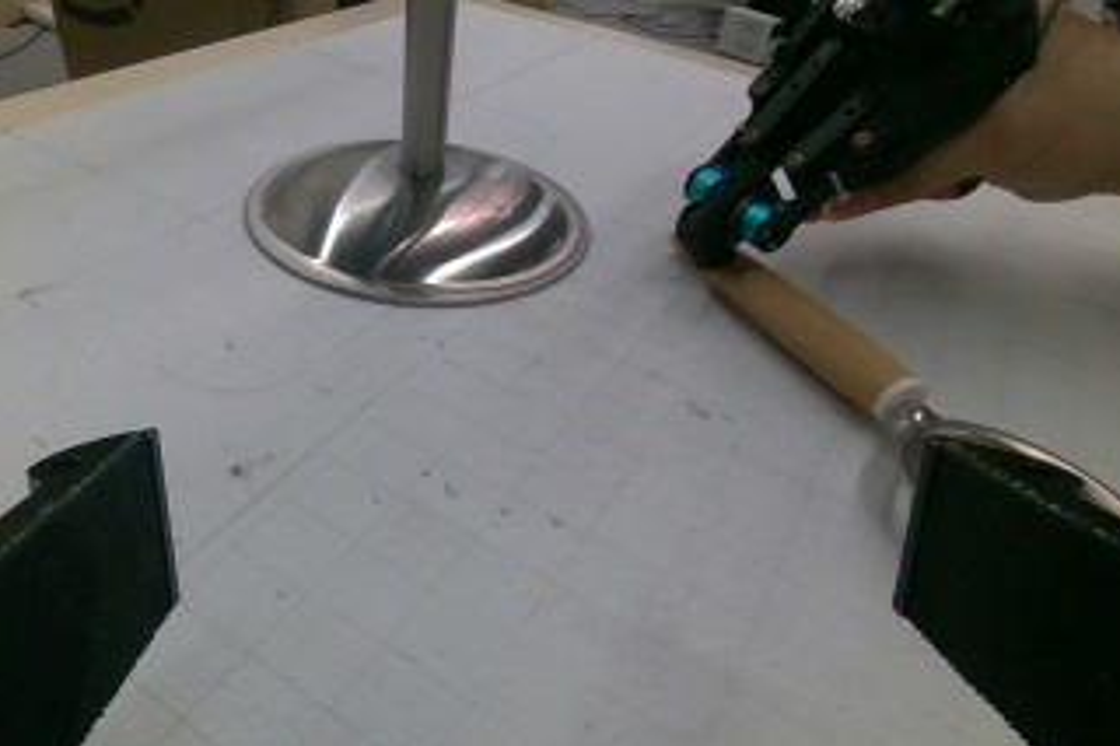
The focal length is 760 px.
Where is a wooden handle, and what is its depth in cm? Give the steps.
Pixel: (820, 341)
Edges: (792, 356), (827, 313)
Apparent size = sqrt((827 - 792)^2 + (356 - 313)^2) = 55 px
Real size ≈ 1.9 cm
Depth = focal length * real size / apparent size = 760 * 1.9 / 55 = 26.3 cm
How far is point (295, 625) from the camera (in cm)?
17.8
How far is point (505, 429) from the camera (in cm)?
23.7
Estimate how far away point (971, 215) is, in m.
0.399
